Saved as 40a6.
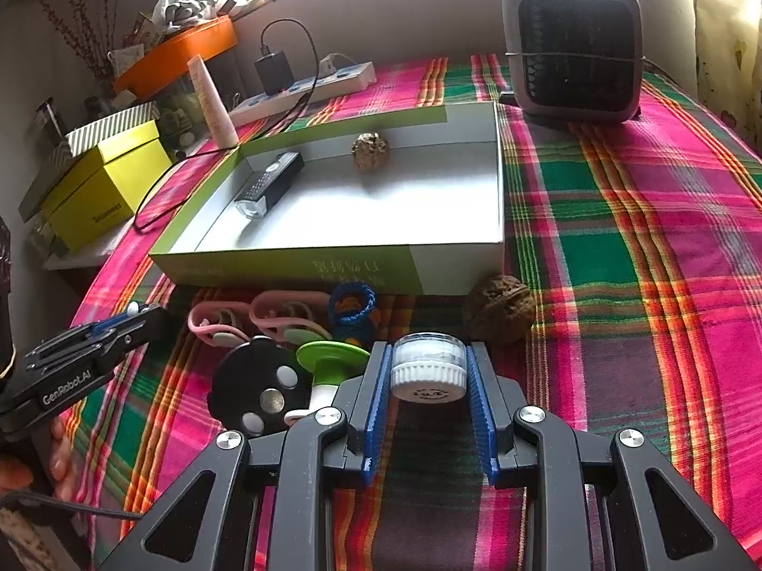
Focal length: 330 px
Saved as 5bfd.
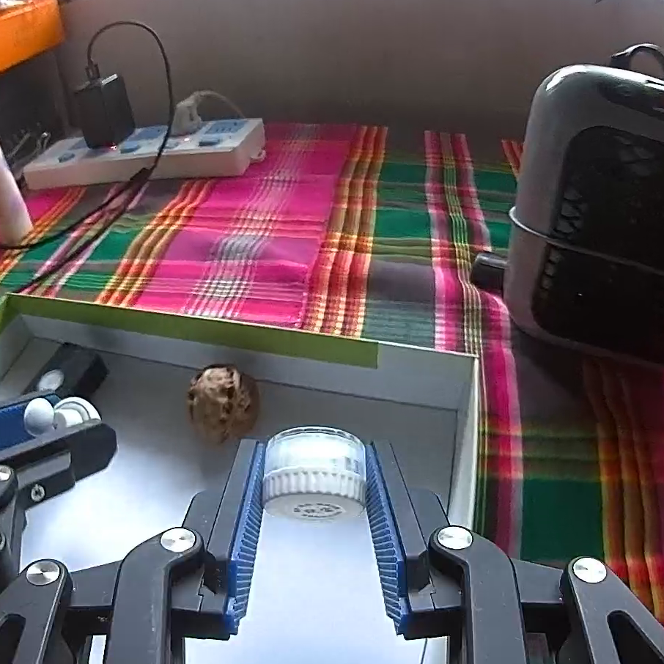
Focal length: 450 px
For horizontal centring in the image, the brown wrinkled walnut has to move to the right.
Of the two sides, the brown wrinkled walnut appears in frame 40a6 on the right.
